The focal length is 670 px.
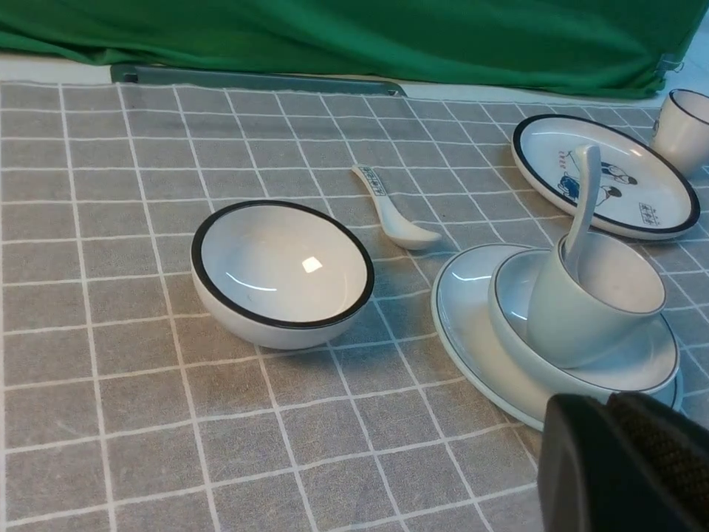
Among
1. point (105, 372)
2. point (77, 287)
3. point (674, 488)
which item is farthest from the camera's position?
point (77, 287)

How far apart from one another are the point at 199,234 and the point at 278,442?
0.134m

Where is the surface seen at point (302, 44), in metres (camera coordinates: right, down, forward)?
(-0.053, -0.223, 0.675)

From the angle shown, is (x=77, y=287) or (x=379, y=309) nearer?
(x=77, y=287)

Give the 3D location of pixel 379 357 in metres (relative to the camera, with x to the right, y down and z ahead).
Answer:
(0.017, 0.061, 0.445)

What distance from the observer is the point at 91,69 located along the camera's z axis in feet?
1.975

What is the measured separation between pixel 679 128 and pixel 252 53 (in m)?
0.446

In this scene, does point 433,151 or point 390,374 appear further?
point 433,151

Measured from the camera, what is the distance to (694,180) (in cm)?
75.5

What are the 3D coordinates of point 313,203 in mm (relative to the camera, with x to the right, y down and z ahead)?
(-34, -51, 546)

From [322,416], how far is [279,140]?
0.946 ft

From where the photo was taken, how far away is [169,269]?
0.452m

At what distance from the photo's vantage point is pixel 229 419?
38.0 cm

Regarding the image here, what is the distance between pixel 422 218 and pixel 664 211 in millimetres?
264

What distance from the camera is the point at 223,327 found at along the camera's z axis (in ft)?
1.405

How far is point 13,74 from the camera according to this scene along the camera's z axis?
0.565 meters

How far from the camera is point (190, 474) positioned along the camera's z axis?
0.350 m

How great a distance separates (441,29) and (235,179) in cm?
32.3

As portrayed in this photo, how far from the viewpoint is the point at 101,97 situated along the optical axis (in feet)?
1.890

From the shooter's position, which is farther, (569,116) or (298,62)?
(569,116)

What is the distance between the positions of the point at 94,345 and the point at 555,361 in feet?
0.983

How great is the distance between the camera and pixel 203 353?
409 mm

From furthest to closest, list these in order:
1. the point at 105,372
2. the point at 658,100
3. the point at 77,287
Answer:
the point at 658,100 → the point at 77,287 → the point at 105,372
